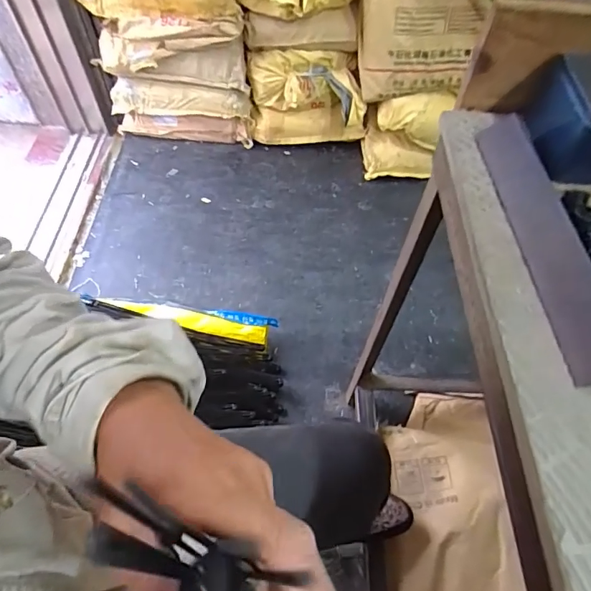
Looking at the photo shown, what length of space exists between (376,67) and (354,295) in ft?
2.304

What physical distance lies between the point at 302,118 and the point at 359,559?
1364mm

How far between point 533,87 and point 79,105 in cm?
166.1

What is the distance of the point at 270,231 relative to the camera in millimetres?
1410

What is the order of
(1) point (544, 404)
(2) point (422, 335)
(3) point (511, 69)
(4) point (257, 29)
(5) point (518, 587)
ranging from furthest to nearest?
(4) point (257, 29)
(2) point (422, 335)
(5) point (518, 587)
(3) point (511, 69)
(1) point (544, 404)

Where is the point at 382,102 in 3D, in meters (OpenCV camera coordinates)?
(0.281, -0.621, 1.388)

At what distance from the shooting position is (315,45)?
1.355 m

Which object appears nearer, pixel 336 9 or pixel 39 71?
pixel 336 9

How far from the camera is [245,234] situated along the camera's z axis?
55.12 inches

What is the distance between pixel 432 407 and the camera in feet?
3.515

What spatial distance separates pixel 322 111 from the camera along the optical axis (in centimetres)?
153.6

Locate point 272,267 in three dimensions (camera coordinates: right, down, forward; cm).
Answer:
(-7.1, -8.9, 134.5)

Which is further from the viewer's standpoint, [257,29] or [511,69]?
[257,29]

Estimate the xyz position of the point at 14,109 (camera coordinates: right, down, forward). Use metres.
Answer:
(-1.139, -0.755, 1.747)

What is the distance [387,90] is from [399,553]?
1.252 metres

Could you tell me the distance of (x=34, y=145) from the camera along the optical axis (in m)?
1.711

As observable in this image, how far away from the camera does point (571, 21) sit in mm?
347

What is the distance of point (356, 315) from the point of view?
1.267 meters

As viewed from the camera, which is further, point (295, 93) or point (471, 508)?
point (295, 93)

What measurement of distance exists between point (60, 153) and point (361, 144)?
114.2 centimetres

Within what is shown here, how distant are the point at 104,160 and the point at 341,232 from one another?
0.923 m

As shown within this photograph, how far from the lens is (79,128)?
1669 mm

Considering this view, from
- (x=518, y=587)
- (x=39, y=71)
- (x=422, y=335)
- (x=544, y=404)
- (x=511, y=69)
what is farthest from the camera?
(x=39, y=71)
